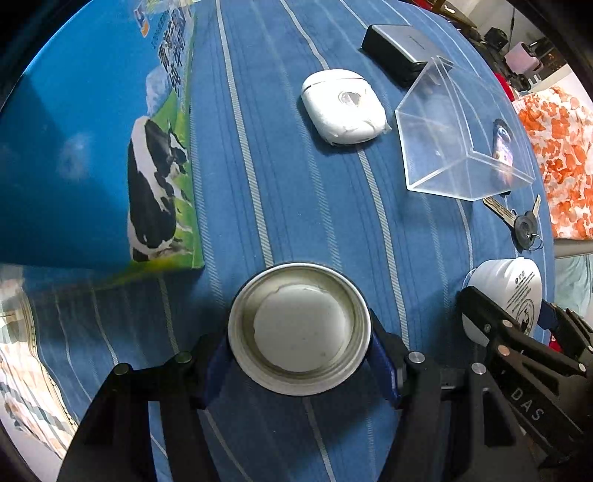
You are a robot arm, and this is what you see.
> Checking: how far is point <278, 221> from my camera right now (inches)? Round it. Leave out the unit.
5
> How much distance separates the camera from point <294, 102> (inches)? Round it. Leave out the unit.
6
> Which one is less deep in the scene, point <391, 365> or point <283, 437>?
point <391, 365>
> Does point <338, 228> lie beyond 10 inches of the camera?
no
